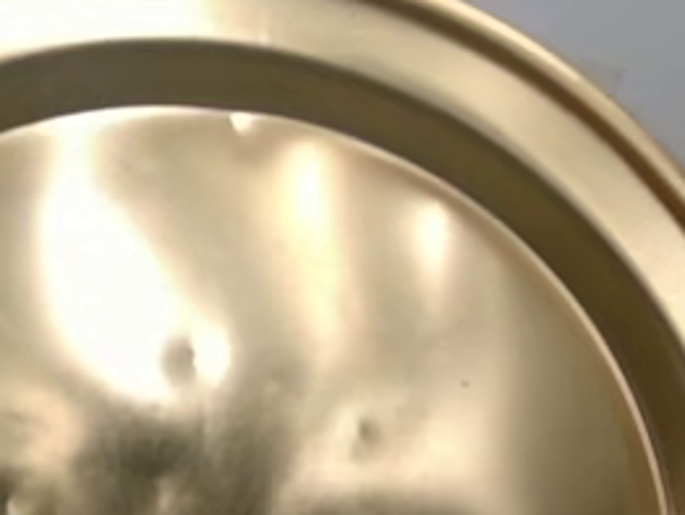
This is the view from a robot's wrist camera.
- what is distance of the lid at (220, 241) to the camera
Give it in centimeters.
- Roughly 15.0 centimeters from the viewpoint.
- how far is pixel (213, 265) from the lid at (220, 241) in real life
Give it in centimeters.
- 0.4 centimeters or so.
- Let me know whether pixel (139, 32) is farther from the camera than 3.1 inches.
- Yes.
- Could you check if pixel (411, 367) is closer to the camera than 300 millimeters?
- Yes.
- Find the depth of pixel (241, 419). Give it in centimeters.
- 15.1 centimeters from the camera.
